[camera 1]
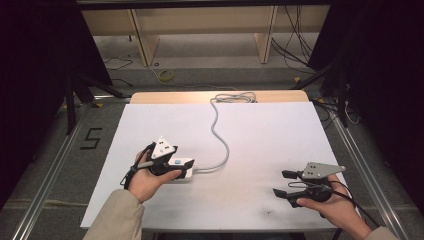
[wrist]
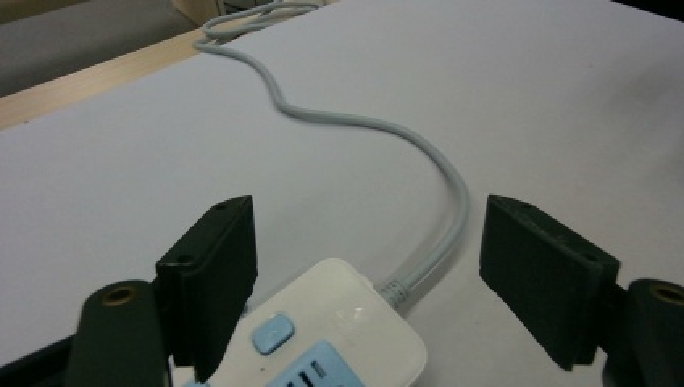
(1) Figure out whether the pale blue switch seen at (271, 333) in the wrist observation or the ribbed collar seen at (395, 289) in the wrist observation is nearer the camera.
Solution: The pale blue switch.
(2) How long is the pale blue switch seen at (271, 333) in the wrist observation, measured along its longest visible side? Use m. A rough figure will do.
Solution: About 0.02m.
